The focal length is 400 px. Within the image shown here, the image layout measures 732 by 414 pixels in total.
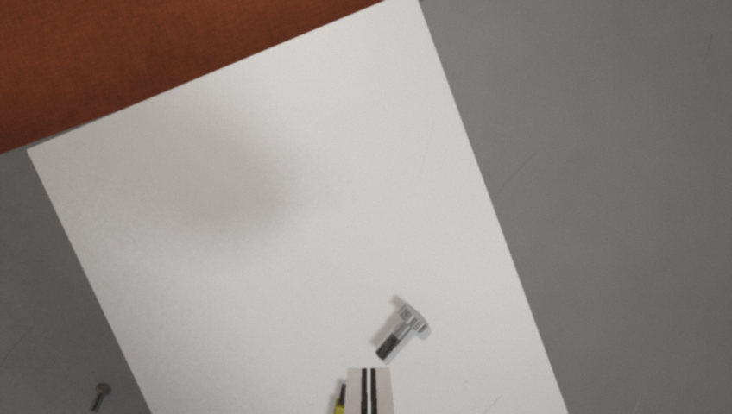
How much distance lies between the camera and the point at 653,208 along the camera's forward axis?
245 millimetres

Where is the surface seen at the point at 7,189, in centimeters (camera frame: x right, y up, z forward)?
(-22.4, 1.1, 24.9)

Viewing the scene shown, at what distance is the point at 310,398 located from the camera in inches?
10.25

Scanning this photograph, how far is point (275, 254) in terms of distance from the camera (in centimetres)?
25.1

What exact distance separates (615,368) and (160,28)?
119.9 cm

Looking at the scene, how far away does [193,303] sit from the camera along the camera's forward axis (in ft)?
0.835

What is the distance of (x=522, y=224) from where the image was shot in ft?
0.812

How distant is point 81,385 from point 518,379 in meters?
0.286

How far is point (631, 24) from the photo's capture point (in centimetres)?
23.4

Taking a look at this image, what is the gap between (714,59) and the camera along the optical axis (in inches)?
9.29

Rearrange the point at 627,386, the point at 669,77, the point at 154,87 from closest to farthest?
the point at 669,77
the point at 627,386
the point at 154,87

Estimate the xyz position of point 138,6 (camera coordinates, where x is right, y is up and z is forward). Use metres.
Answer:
(-0.594, 0.524, 1.039)

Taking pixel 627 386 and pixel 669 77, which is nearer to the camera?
pixel 669 77

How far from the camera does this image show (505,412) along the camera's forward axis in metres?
0.260

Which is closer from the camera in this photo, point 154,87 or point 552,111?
point 552,111

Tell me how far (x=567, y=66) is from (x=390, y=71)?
0.106m

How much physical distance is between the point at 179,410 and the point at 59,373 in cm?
8.2
